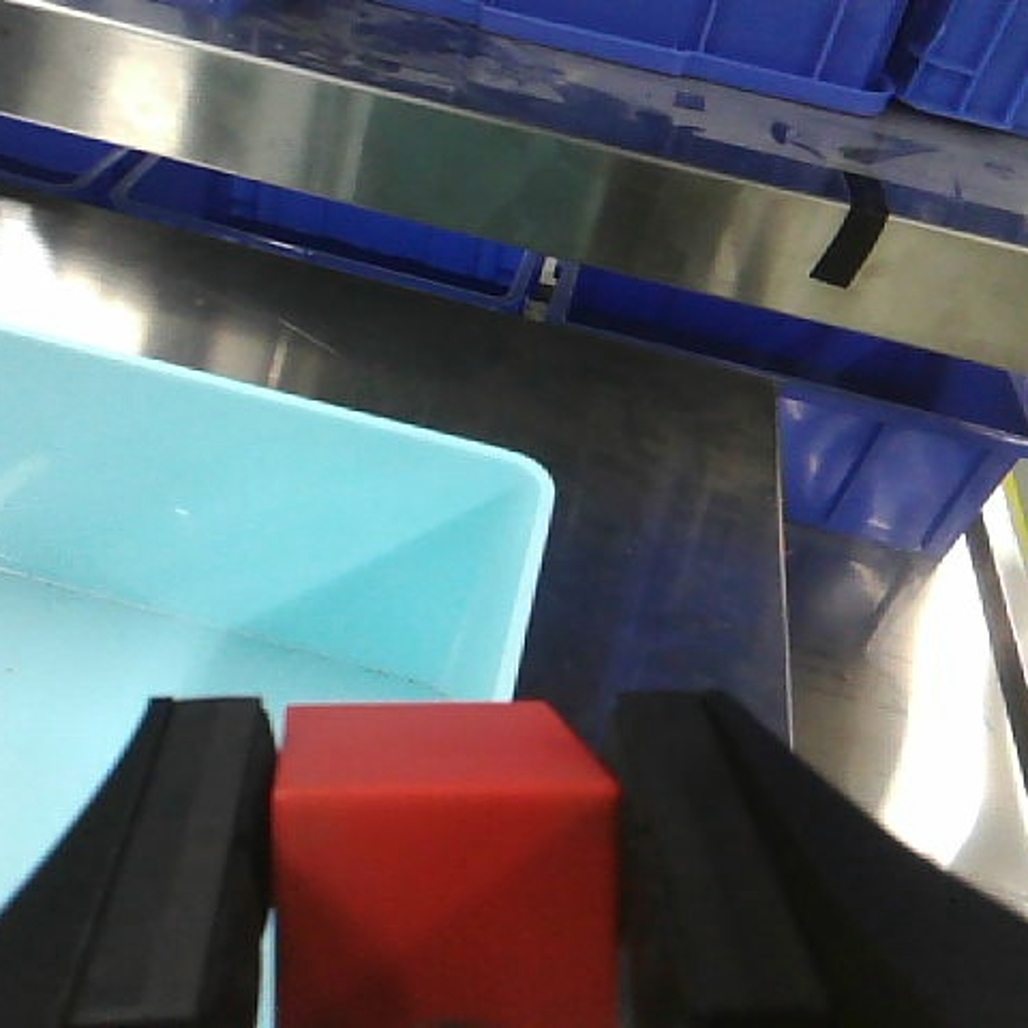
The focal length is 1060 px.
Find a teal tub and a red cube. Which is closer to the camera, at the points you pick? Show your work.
Teal tub: at (16, 536), depth ≈ 35.4 cm
Red cube: at (448, 829), depth ≈ 9.7 cm
Compare the depths: 9.7 < 35.4
Closer: red cube
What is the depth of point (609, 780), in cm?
9.9
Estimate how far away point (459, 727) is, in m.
0.12
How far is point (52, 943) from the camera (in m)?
0.07
